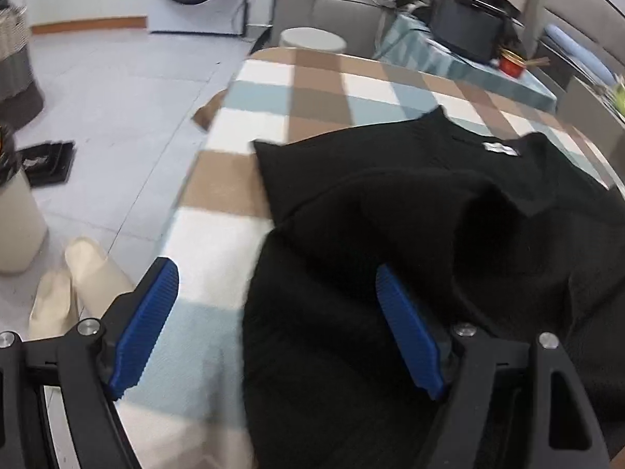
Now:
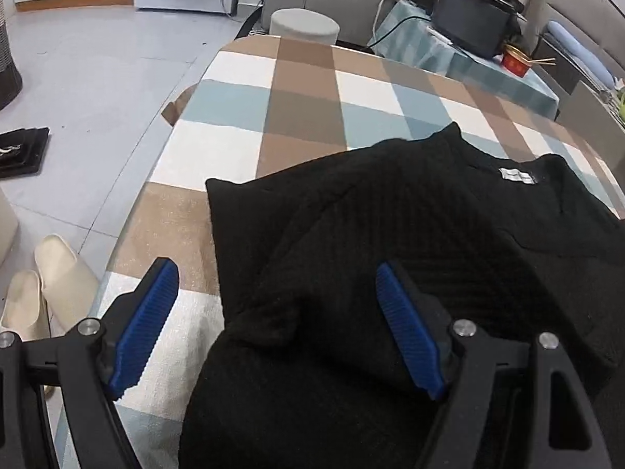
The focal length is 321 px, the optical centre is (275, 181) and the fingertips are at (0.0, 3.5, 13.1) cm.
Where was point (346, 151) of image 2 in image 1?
[351, 127]
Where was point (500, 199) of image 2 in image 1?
[484, 168]
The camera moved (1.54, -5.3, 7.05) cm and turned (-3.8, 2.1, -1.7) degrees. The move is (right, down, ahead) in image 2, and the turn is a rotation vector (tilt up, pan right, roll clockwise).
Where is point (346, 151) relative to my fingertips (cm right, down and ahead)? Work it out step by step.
Match in image 1: (351, 127)
Lens distortion: small
Without the rotation = (351, 127) rotated by (3.8, -2.1, 1.7) degrees = (341, 107)
Parallax in y = 107 - 151 = -44 px
Pixels from centre = 107 - 181 = -74 px
Depth = (focal length · move down - pixels from centre · move ahead) / parallax = (321 · (-5.3) - (-74) · 7.05) / (-44) = (-1701.3 - (-521.7)) / (-44) = -1179.6 / (-44) = 26.8 cm
Right of the camera = (x - centre x) · depth / focal length = (346 - 275) · 26.8 / 321 = 5.9 cm
Down from the camera = (y - centre y) · depth / focal length = (151 - 181) · 26.8 / 321 = -2.5 cm
Offset = (right, down, depth) - fingertips = (5.9, -2.5, 26.8) - (0.0, 3.5, 13.1) = (5.9, -6.0, 13.7) cm
If I closed now, would that point be between the fingertips? no
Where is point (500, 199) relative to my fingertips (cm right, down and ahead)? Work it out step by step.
Match in image 1: (484, 168)
Lens distortion: too large to triangulate
Estimated depth ≈ 24.3 cm
Right of the camera ≈ 20.8 cm
Down from the camera ≈ 1.7 cm
Offset = (right, down, depth) - fingertips = (20.8, 1.7, 24.3) - (0.0, 3.5, 13.1) = (20.8, -1.8, 11.2) cm
If I closed now, would that point be between the fingertips? no
